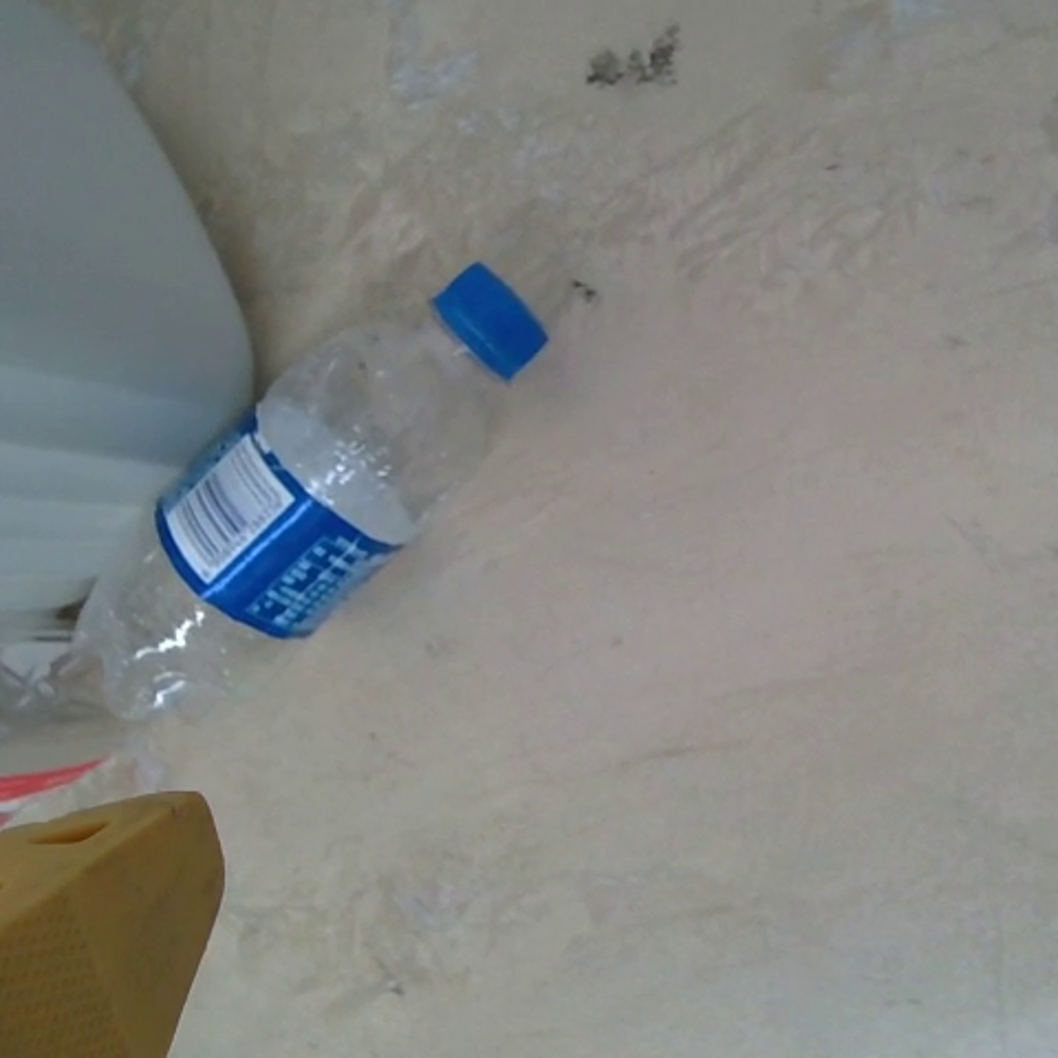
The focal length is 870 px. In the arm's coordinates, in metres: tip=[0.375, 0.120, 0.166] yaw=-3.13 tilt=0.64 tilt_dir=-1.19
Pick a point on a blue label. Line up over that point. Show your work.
Blue label: pixel (263, 552)
Going straight down, the gripper lands at: (797, 714)
Error right in the picture ≈ -0.130 m
Error up in the picture ≈ 0.044 m
Picture right, in the arm's axes = (cos(yaw), sin(yaw)) = (cos(-3.13), sin(-3.13)) = (-1.000, -0.012)
Picture up, in the arm's axes = (-sin(yaw), cos(yaw)) = (0.012, -1.000)
Move = error right * picture right + error up * picture up = -0.130 * (-1.000, -0.012) + 0.044 * (0.012, -1.000) = (0.131, -0.042) m
New position = tip + move = (0.375, 0.120) + (0.131, -0.042) = (0.506, 0.078) m
Distance to move = sqrt(0.131^2 + (-0.042)^2) = 0.138 m
Lined up to begin with (within 0.02 m)? 0.138 >= 0.02, so no
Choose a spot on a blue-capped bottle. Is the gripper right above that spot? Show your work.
Blue-capped bottle: pixel (331, 472)
Going straight down, the gripper lands at: (797, 714)
Error right in the picture ≈ -0.110 m
Error up in the picture ≈ 0.063 m
Picture right, in the arm's axes = (cos(yaw), sin(yaw)) = (cos(-3.13), sin(-3.13)) = (-1.000, -0.012)
Picture up, in the arm's axes = (-sin(yaw), cos(yaw)) = (0.012, -1.000)
Move = error right * picture right + error up * picture up = -0.110 * (-1.000, -0.012) + 0.063 * (0.012, -1.000) = (0.111, -0.062) m
New position = tip + move = (0.375, 0.120) + (0.111, -0.062) = (0.486, 0.058) m
Distance to move = sqrt(0.111^2 + (-0.062)^2) = 0.127 m
Lined up (within 0.02 m)? 0.127 >= 0.02, so no
